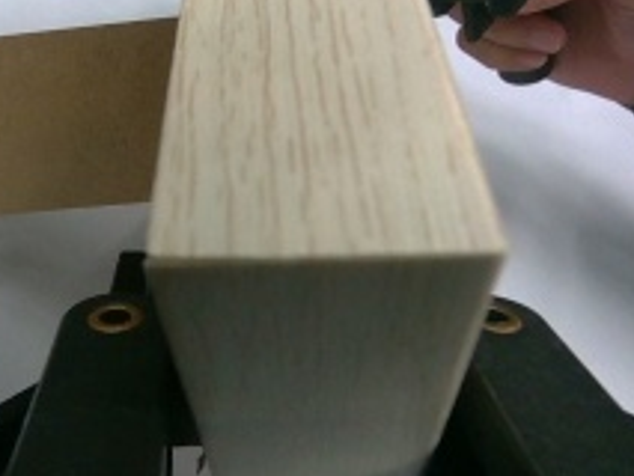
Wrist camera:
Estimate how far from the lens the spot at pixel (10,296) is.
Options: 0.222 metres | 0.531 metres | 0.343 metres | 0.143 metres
0.222 metres
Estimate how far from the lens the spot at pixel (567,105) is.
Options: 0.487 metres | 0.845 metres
0.487 metres
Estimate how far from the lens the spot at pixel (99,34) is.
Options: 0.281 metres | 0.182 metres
0.182 metres
